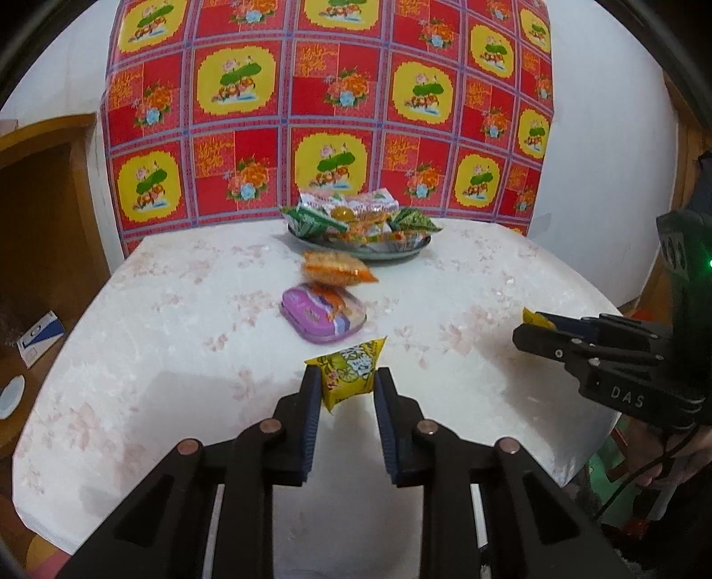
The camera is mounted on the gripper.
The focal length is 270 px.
how far away is the spot at (442, 169) from the camera in this shot
(in cm)
42.4 centimetres.
If you measured straight from the orange packet at (336, 267) to the yellow lemon-print snack packet at (351, 374) with a ruler, what would you get, in cm?
8.0 centimetres.
Taking depth into account, what's the distance between the purple tin at (321, 316) and the white floral table at (177, 356), in cm?
10.3 centimetres.
Is it more than 23 centimetres from the camera to the white floral table at (177, 356)? Reply YES or NO.
NO.
Is it the case that the spot at (150, 415) is closer to the camera than the plate at (378, 256)? Reply YES or NO.
YES.
Looking at this photo, what's the depth of the spot at (325, 205), in cm?
33.3 centimetres.
Let me know the depth of the yellow lemon-print snack packet at (351, 374). (in cm)
11.8 centimetres.
Is the purple tin at (321, 316) nearer to the camera than the spot at (523, 296), or the other way round?
The purple tin at (321, 316).
